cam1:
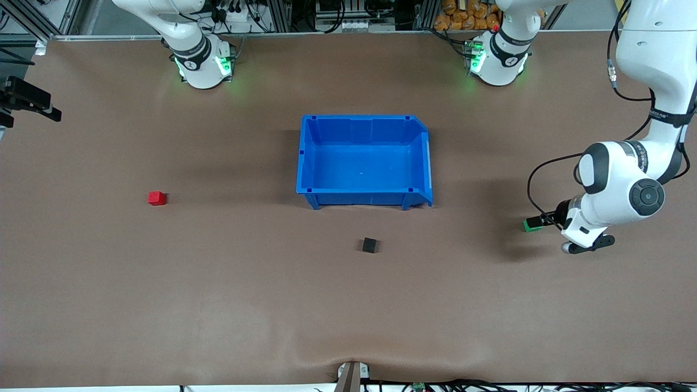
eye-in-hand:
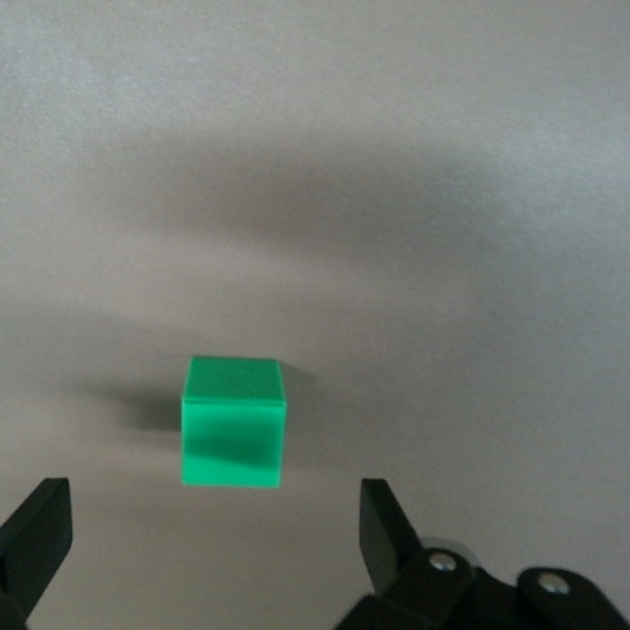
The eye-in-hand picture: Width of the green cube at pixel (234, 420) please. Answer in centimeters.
I'd say 3.3 centimetres.

